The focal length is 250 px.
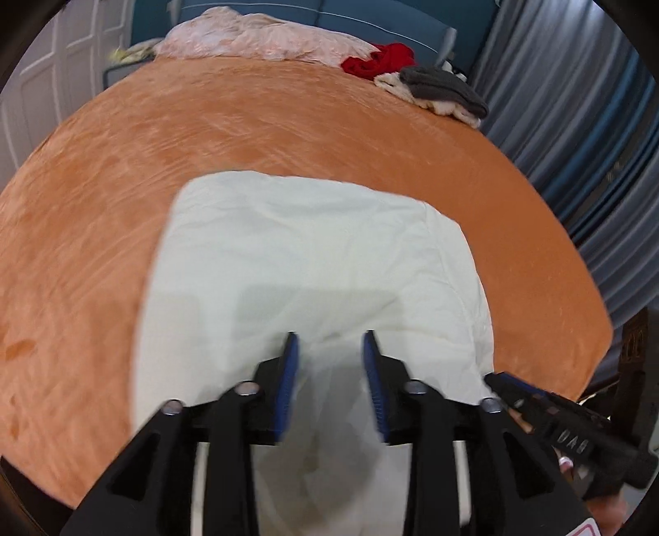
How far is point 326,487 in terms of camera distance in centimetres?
9.1

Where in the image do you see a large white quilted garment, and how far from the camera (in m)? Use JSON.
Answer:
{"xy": [312, 264], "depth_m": 0.152}

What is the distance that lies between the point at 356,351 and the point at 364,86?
104.1 centimetres

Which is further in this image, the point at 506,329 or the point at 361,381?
the point at 506,329

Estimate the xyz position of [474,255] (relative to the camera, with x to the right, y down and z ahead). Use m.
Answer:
(0.215, -0.034, 0.338)

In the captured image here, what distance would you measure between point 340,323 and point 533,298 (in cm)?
39.3

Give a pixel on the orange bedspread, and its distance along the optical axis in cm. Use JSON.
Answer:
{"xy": [206, 136], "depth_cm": 33.8}

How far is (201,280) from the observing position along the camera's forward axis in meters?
0.14

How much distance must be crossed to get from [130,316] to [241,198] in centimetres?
14.3

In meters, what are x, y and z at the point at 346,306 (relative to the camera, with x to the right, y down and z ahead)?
(0.009, 0.016, 0.144)

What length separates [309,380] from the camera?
0.392 ft

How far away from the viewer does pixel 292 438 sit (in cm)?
10.2

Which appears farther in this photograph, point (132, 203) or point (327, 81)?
point (327, 81)

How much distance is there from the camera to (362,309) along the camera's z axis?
0.14 m

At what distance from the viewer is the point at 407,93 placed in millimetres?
826

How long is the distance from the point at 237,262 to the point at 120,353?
0.14m

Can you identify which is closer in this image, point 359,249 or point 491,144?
point 359,249

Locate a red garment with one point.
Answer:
[379,59]

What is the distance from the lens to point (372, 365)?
0.09 metres

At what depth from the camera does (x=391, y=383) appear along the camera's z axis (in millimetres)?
77
